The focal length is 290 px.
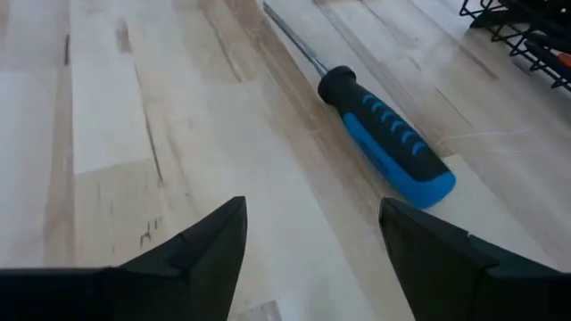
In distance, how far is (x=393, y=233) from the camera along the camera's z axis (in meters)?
0.095

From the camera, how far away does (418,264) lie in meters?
0.080

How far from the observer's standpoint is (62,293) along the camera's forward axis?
35 millimetres

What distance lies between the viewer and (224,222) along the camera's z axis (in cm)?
8.1

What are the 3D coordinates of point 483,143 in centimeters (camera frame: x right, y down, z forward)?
(16.6, -1.6, 24.4)

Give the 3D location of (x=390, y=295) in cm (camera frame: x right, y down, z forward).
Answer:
(5.6, 7.4, 15.8)

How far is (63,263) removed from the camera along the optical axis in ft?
0.461

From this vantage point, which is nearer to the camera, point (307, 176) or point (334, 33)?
point (307, 176)

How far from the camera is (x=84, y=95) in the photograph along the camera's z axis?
0.668 feet

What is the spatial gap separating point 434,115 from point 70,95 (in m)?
0.290

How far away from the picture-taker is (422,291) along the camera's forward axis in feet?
0.260

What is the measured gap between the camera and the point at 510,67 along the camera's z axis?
328 millimetres

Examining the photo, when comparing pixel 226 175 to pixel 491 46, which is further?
pixel 491 46

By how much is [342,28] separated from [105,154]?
0.263 meters

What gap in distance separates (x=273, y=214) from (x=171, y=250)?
111mm

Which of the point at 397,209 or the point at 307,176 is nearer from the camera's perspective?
the point at 397,209

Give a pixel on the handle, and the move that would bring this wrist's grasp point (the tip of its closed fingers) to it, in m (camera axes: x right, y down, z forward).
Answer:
[393,143], offset (0.056, -0.031, 0.073)

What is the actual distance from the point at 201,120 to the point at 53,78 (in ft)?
0.370
